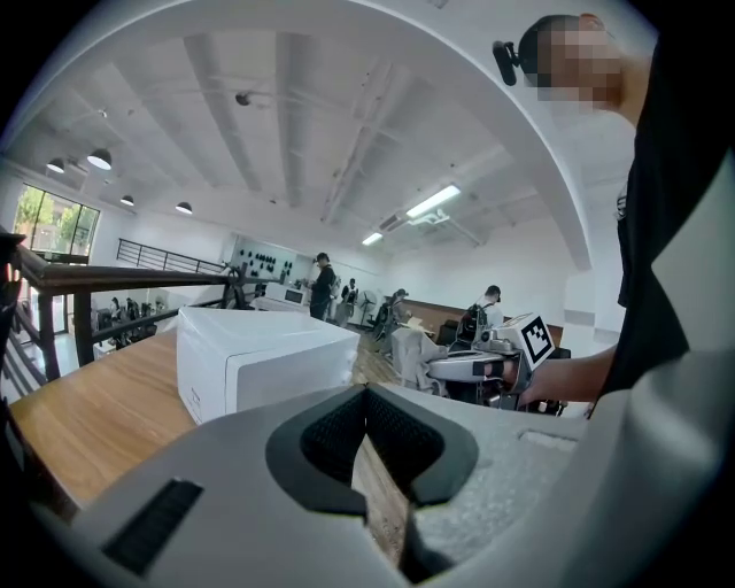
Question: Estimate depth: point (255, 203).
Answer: ~4.84 m

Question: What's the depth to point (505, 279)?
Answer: ~2.62 m

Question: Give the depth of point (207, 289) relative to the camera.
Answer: ~3.00 m

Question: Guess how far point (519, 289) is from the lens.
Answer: ~2.37 m

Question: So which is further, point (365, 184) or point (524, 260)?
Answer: point (365, 184)

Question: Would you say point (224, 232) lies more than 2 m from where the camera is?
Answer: yes

